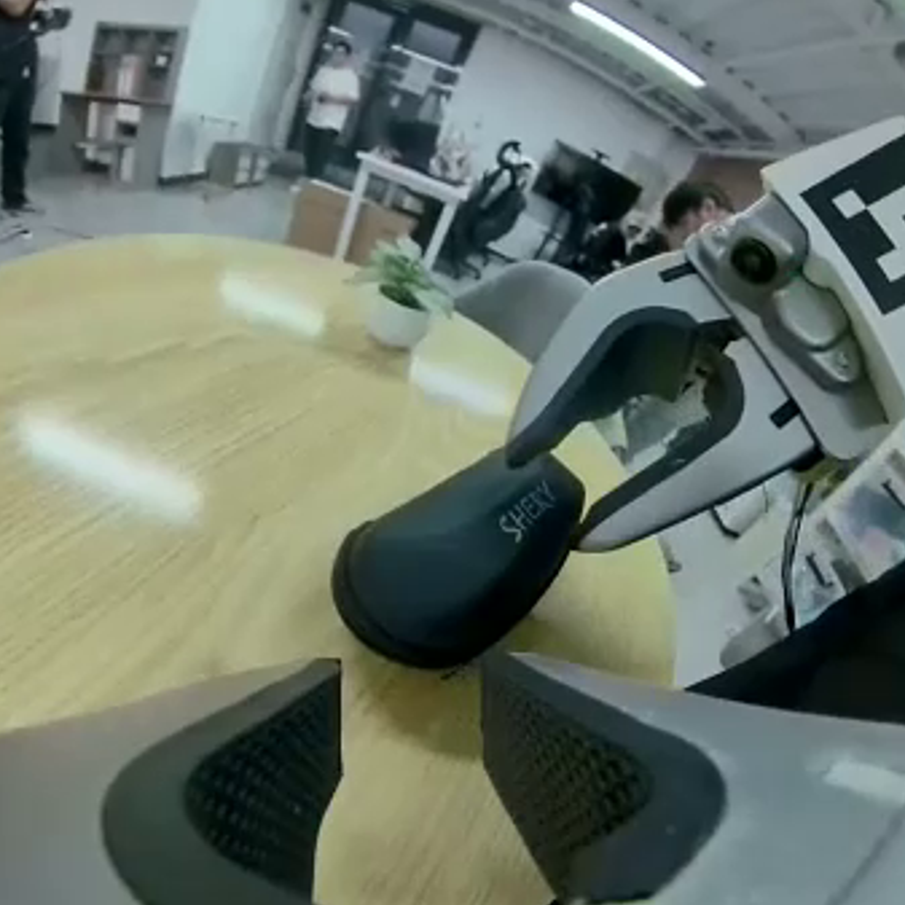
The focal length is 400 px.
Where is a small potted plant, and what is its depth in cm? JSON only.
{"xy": [404, 299], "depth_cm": 33.8}
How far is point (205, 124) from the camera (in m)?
2.940
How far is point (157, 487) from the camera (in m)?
0.180
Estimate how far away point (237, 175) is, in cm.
349.5
